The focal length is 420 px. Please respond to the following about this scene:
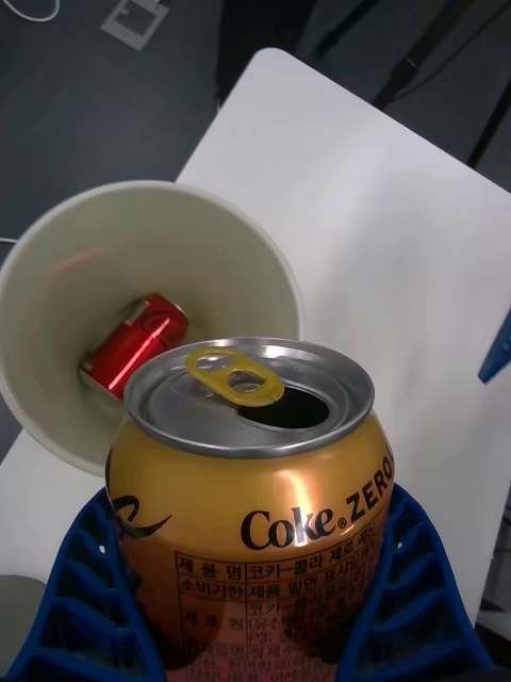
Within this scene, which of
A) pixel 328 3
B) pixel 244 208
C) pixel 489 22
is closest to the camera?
pixel 244 208

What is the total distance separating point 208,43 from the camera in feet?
5.101

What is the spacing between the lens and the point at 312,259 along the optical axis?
593 millimetres

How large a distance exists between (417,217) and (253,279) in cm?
43.1

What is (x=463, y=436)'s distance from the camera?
59.1 centimetres

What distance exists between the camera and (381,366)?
0.584 meters

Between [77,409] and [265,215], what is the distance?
0.376 m

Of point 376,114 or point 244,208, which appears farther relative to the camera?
point 376,114

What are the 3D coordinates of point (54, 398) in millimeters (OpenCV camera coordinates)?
(-150, 41, 313)

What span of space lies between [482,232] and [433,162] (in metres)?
0.142

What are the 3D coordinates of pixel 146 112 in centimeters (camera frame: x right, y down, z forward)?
(-37.2, -79.8, 143.6)

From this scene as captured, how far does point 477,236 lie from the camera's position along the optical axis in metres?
0.677

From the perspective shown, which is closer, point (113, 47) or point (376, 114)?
point (376, 114)

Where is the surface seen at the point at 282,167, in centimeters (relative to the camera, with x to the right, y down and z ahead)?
(4.2, -25.8, 61.4)

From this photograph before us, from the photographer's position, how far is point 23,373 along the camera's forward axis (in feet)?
0.898

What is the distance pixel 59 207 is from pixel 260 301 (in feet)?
0.534

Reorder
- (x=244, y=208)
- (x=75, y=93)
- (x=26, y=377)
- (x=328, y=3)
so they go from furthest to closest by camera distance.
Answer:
(x=328, y=3) → (x=75, y=93) → (x=244, y=208) → (x=26, y=377)

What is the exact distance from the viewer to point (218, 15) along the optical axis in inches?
62.72

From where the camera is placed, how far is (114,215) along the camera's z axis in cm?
31.2

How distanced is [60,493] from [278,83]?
65.1 cm

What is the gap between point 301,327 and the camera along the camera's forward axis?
0.300 m

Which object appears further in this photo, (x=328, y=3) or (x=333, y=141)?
(x=328, y=3)

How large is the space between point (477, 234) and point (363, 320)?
0.882 feet
